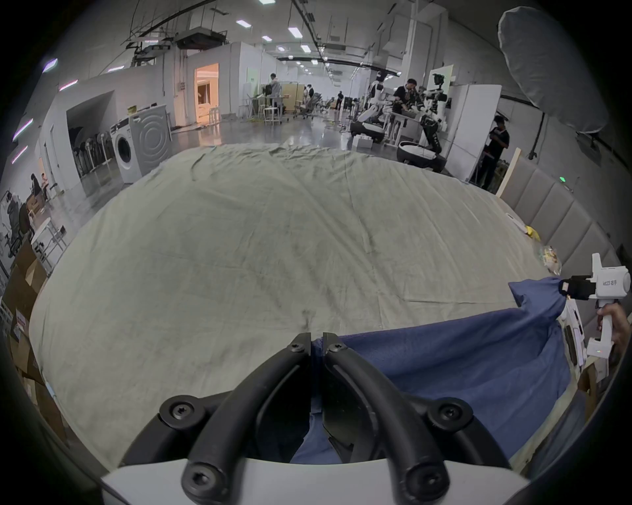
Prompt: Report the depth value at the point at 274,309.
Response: Around 23.1 centimetres

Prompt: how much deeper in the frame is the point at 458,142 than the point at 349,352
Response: Around 209.0 centimetres

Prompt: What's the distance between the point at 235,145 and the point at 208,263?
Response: Around 75.4 centimetres

